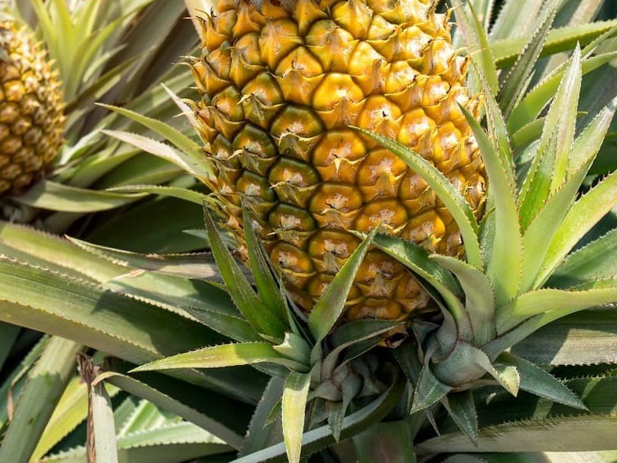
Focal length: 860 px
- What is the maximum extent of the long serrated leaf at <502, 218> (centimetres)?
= 9.4
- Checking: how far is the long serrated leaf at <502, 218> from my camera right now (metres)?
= 0.417
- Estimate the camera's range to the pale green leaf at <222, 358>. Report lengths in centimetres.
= 45.2
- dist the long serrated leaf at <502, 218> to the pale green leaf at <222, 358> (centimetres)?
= 15.9
